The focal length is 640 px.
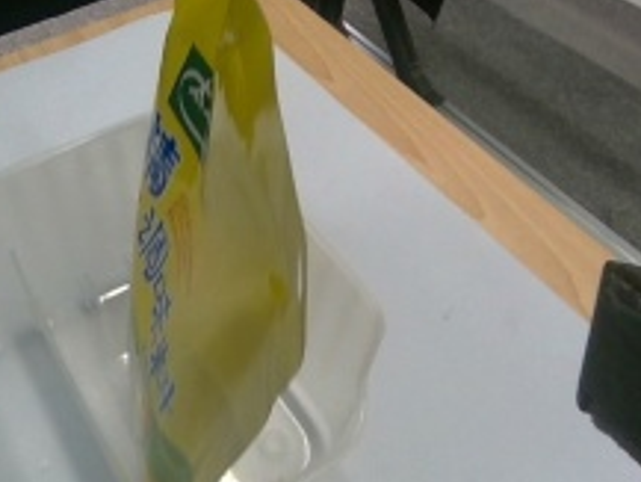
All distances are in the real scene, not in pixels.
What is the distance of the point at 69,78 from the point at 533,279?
302mm

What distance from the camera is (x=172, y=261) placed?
0.535 feet

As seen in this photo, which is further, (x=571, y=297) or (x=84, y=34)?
(x=84, y=34)

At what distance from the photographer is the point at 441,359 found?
308mm

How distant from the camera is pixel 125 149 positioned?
0.25m

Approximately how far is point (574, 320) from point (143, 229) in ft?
0.76

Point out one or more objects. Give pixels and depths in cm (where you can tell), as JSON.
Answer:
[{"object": "pouch", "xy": [220, 261]}, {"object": "container", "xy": [13, 320], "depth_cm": 27.2}]

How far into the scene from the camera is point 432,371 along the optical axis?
304mm

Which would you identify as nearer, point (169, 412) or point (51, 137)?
point (169, 412)

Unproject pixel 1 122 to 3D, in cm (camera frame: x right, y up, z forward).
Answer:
(-19.7, 7.4, 37.1)

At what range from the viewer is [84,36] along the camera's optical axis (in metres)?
0.45

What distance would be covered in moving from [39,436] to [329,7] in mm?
1411

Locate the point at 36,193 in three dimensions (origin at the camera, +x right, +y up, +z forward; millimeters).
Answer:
(-112, 19, 239)

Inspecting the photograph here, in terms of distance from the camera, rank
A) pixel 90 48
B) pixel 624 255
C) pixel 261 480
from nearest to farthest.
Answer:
pixel 261 480 → pixel 90 48 → pixel 624 255

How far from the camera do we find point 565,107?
145.6 centimetres

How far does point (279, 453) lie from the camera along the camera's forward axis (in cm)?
27.4

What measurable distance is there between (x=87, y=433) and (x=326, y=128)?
224 mm

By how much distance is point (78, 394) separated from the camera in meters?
0.27
